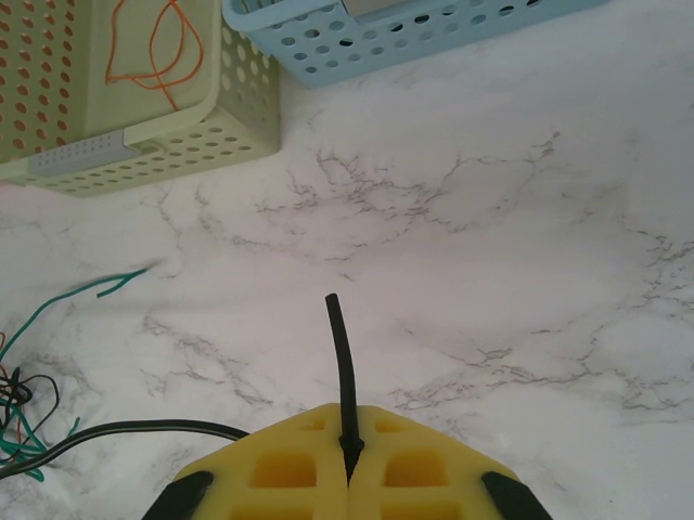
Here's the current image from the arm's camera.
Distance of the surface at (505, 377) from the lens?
22.7 centimetres.

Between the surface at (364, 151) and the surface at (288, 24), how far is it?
8.7 centimetres.

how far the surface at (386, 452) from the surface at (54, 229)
40.6 centimetres.

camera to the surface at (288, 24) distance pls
22.2 centimetres.

